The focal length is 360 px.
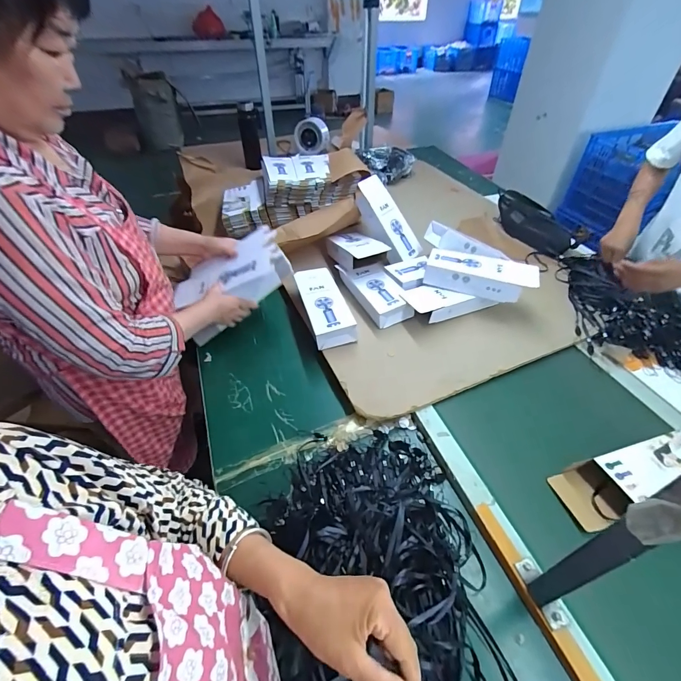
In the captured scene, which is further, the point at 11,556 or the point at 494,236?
the point at 494,236

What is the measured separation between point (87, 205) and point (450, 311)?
73.9cm

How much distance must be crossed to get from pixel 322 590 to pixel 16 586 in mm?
215

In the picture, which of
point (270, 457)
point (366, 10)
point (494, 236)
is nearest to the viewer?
point (270, 457)

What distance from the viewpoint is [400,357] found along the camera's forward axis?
0.880 m

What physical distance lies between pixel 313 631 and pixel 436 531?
13.19 inches

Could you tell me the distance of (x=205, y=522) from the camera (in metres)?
0.364

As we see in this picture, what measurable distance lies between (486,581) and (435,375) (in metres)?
0.416

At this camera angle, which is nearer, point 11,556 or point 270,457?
point 11,556

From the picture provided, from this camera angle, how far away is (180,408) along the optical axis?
84.8cm

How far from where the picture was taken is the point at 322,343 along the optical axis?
2.708 feet

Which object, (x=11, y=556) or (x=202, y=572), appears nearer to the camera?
(x=11, y=556)

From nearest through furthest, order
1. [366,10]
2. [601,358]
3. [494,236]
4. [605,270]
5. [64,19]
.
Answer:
[64,19]
[601,358]
[605,270]
[494,236]
[366,10]

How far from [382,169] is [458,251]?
28.66 inches

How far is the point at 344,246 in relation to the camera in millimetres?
1006

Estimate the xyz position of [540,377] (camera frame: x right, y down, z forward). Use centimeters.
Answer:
(43.2, 8.0, 78.3)

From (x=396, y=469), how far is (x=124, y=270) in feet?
1.901

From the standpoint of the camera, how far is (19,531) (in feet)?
0.660

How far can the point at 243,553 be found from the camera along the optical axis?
0.343 meters

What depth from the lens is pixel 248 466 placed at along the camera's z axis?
678 mm

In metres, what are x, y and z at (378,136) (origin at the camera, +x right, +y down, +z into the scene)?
(0.245, -1.320, 2.352)

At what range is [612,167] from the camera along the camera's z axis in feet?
6.384

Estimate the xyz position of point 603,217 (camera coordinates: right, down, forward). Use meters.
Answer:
(1.405, -0.655, 1.938)
